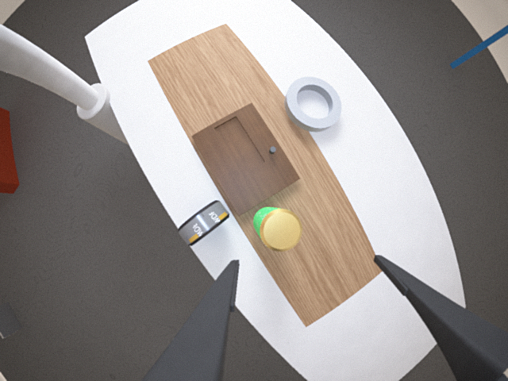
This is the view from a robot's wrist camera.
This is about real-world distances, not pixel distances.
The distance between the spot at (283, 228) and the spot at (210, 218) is 4.3 inches.
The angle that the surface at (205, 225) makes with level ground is 10 degrees.
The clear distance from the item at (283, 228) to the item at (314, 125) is 6.5 inches.
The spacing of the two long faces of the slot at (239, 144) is 1.8 inches.
